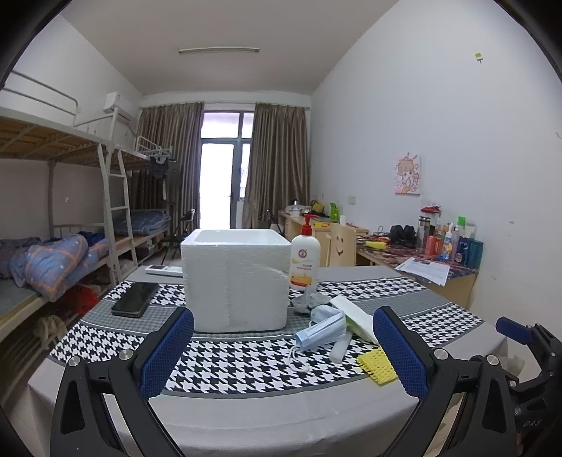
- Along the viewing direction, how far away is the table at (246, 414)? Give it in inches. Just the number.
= 7.5
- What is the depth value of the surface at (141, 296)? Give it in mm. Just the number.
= 408
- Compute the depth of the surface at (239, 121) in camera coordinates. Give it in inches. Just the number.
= 138.4
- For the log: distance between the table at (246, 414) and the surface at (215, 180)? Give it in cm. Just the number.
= 394.4
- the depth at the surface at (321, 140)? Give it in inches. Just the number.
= 123.7
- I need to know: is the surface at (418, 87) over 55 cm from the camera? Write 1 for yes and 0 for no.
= 1
